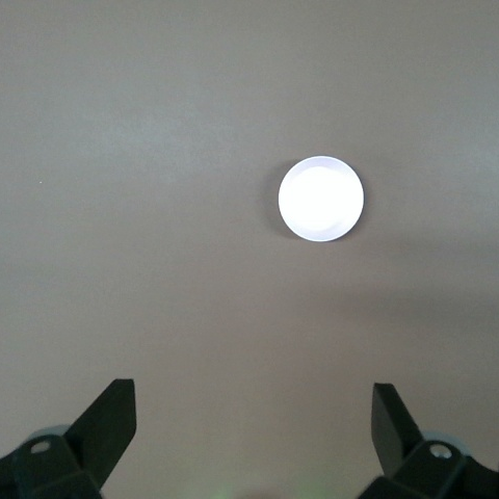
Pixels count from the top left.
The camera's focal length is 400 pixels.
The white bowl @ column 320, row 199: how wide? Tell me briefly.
The white bowl @ column 320, row 199 measures 0.124 metres across.
